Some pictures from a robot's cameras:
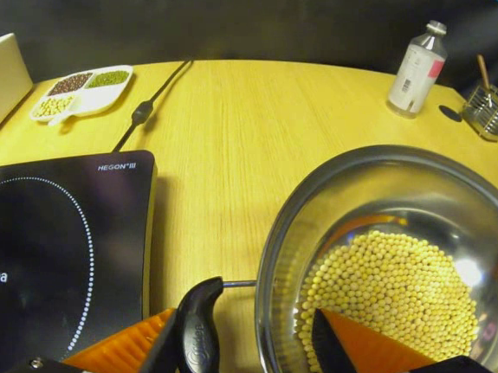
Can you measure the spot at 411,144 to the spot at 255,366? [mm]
360 millimetres
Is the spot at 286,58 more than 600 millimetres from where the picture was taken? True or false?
false
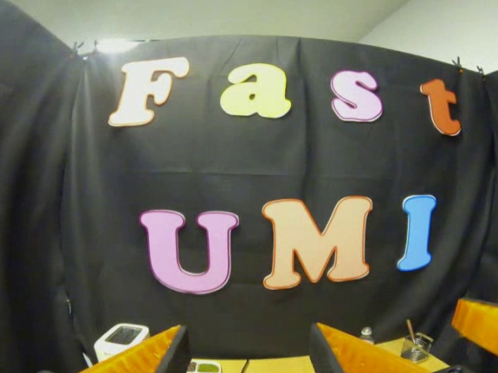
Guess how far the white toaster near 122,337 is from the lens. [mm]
632 millimetres
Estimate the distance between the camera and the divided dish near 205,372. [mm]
653 millimetres
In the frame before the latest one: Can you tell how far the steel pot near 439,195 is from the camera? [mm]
196 millimetres
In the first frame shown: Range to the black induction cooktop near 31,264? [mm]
139 millimetres
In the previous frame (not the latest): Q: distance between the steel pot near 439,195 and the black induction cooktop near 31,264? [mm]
321 millimetres
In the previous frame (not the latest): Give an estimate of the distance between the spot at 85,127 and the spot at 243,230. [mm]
257 millimetres
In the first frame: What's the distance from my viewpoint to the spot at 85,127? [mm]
308 millimetres
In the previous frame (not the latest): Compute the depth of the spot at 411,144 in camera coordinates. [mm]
339 millimetres
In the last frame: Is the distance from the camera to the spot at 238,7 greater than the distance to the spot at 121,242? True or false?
true
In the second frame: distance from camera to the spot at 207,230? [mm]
785 millimetres
